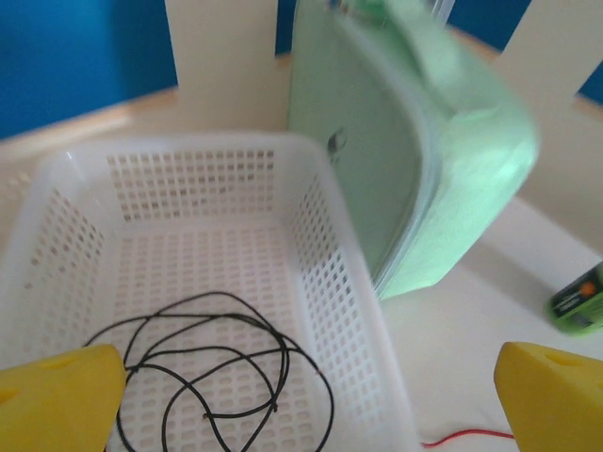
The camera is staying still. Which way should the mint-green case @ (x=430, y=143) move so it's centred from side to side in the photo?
left

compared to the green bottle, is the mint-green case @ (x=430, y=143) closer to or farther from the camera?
closer

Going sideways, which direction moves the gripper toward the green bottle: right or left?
right

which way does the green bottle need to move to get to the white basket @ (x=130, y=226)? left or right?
left

